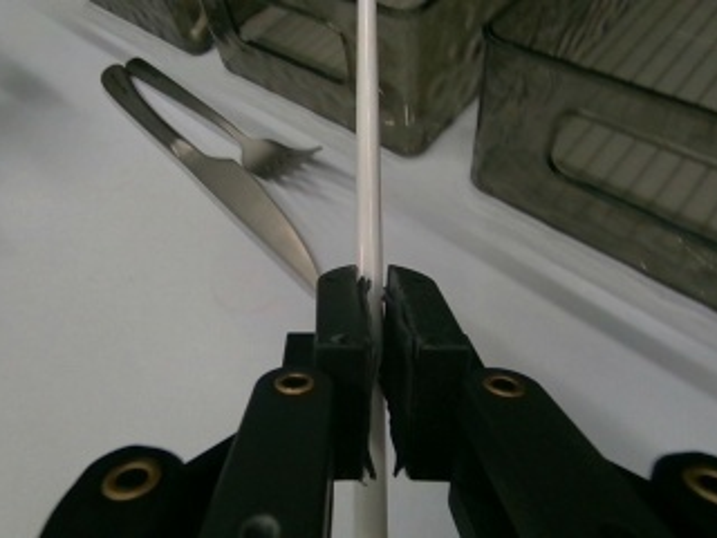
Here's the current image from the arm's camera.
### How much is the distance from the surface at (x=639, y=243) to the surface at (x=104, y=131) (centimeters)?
28.6 cm

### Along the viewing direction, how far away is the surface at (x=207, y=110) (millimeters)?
277 mm

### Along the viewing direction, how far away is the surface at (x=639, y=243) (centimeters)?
18.5 cm

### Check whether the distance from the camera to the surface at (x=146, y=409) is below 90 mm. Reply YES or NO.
NO

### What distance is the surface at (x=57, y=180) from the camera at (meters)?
0.268 m

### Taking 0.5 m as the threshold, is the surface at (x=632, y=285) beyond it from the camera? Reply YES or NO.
NO

